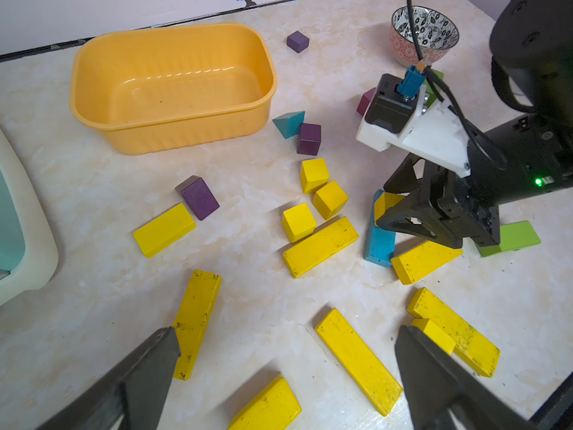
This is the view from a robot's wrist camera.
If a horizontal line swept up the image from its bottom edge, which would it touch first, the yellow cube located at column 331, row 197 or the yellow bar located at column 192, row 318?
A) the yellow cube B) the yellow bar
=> B)
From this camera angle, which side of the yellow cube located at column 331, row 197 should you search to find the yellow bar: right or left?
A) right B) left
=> B)
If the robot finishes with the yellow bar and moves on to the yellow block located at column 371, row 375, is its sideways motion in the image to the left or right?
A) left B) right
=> B)
